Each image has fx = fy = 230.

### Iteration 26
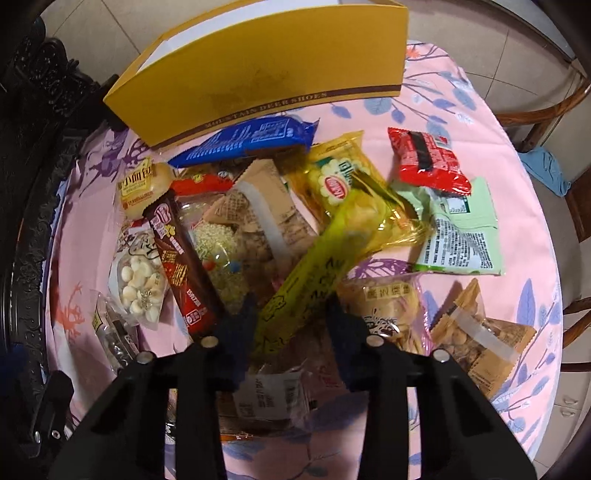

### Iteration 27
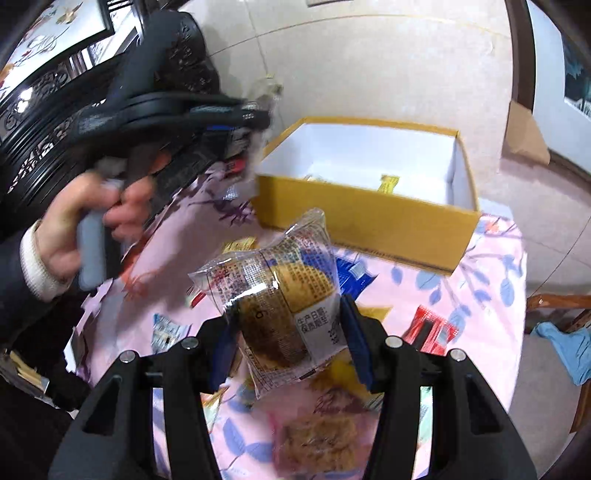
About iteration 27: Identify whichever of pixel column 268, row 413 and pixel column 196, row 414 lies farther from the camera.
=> pixel column 268, row 413
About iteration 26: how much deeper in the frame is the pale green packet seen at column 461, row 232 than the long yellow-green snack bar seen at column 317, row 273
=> approximately 0.029 metres
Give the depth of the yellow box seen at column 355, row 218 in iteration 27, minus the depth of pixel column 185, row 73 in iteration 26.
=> 0.115 metres
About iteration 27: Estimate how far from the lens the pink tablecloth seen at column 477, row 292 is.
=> approximately 0.228 metres
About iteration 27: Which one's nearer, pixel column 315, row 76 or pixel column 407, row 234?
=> pixel column 407, row 234
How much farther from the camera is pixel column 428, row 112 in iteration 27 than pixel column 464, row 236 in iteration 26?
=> 0.164 metres
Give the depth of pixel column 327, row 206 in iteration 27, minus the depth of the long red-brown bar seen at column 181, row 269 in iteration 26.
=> 0.132 metres
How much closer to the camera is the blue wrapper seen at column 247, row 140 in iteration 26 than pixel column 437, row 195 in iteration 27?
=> 0.201 metres
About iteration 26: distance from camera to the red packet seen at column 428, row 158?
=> approximately 0.140 metres
